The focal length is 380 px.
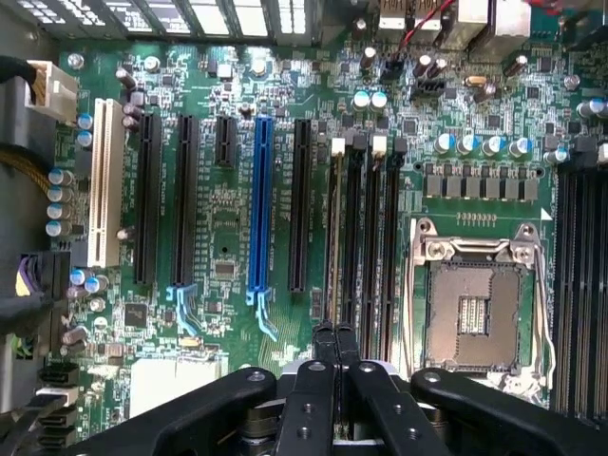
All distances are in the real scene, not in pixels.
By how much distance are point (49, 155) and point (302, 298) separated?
0.519 feet

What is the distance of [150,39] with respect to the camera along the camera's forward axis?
20.3cm

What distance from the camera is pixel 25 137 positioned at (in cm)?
19.1

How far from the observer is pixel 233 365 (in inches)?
7.94

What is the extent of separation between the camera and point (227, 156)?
0.192 m

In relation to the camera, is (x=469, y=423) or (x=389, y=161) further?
(x=389, y=161)

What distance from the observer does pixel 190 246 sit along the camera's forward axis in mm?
198

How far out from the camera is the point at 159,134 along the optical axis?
7.80 inches

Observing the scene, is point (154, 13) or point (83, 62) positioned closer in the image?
point (154, 13)

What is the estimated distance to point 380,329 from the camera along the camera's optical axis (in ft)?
0.650

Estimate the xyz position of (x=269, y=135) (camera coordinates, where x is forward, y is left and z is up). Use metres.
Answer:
(0.193, 0.018, 0.050)

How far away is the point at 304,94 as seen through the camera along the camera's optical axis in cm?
20.2

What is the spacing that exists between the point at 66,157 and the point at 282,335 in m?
0.152

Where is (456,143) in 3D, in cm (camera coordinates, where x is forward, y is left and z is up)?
(20.1, -8.3, 4.8)

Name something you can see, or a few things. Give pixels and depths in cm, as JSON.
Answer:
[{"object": "bare CPU socket", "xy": [473, 306], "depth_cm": 19.9}]

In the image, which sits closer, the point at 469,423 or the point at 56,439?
the point at 469,423

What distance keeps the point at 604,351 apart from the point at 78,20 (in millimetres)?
323

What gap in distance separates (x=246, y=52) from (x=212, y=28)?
21 millimetres
